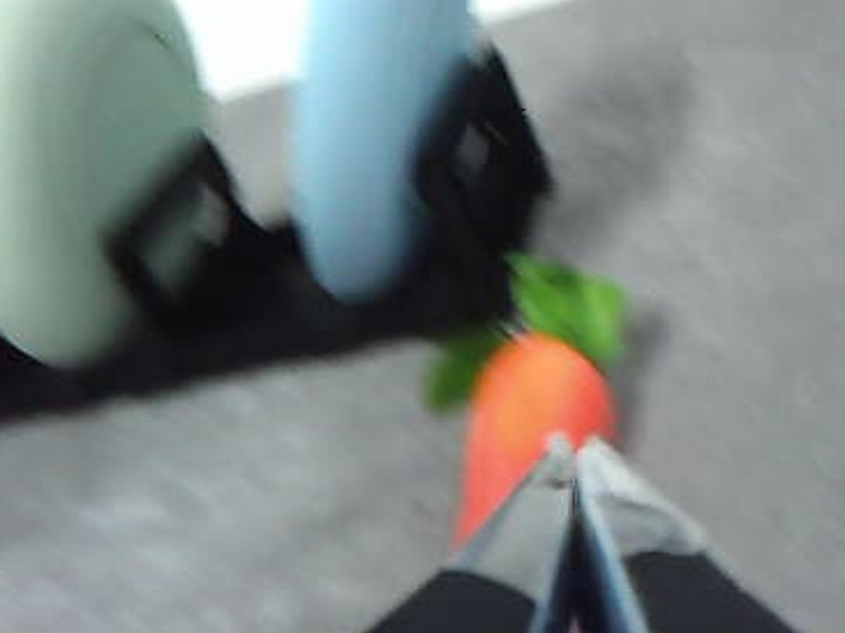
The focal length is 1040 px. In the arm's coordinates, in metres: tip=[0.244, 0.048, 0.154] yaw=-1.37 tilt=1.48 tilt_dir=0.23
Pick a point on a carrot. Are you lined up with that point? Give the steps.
Carrot: at (532, 414)
Where the gripper would land, going straight down: below the picture
Offset right in the picture ≈ -0.041 m
Offset up in the picture ≈ 0.157 m
Picture right, in the arm's axes = (cos(yaw), sin(yaw)) = (cos(-1.37), sin(-1.37)) = (0.199, -0.980)
Picture up, in the arm's axes = (-sin(yaw), cos(yaw)) = (0.980, 0.199)
Move = offset right × picture right + offset up × picture up = -0.041 × (0.199, -0.980) + 0.157 × (0.980, 0.199) = (0.146, 0.071) m
Goal = tip + move = (0.244, 0.048) + (0.146, 0.071) = (0.390, 0.119) m
Distance to move = √(0.146² + 0.071²) = 0.162 m
Lined up (within 0.02 m)? 0.162 ≥ 0.02, so no
